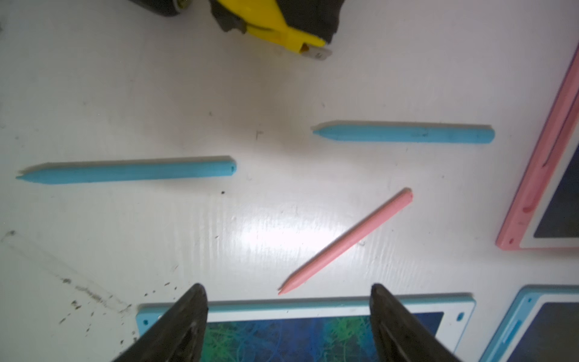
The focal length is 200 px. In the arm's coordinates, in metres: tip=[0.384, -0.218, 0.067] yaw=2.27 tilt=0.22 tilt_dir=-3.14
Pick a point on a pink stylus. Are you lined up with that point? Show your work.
Pink stylus: at (399, 202)
Where the gripper would land: (278, 233)
Gap right in the image ~ 0.086 m
Gap up in the image ~ 0.019 m
Image right, in the arm's axes = (cos(yaw), sin(yaw)) = (cos(2.27), sin(2.27)) = (-0.644, 0.765)
Image up, in the arm's axes = (-sin(yaw), cos(yaw)) = (-0.765, -0.644)
Move = gap right * image right + gap up * image up = 0.086 * (-0.644, 0.765) + 0.019 * (-0.765, -0.644) = (-0.070, 0.054) m
New position = tip + move = (0.384, -0.218) + (-0.070, 0.054) = (0.314, -0.164) m
Distance to move = sqrt((-0.070)**2 + 0.054**2) = 0.088 m
Lined up (within 0.02 m)? 0.088 >= 0.02, so no
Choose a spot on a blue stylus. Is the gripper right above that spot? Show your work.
Blue stylus: at (340, 132)
Where the gripper would land: (278, 233)
Gap right in the image ~ 0.038 m
Gap up in the image ~ 0.066 m
Image right, in the arm's axes = (cos(yaw), sin(yaw)) = (cos(2.27), sin(2.27)) = (-0.644, 0.765)
Image up, in the arm's axes = (-sin(yaw), cos(yaw)) = (-0.765, -0.644)
Move = gap right * image right + gap up * image up = 0.038 * (-0.644, 0.765) + 0.066 * (-0.765, -0.644) = (-0.075, -0.013) m
New position = tip + move = (0.384, -0.218) + (-0.075, -0.013) = (0.309, -0.231) m
Distance to move = sqrt((-0.075)**2 + (-0.013)**2) = 0.076 m
Lined up (within 0.02 m)? 0.076 >= 0.02, so no
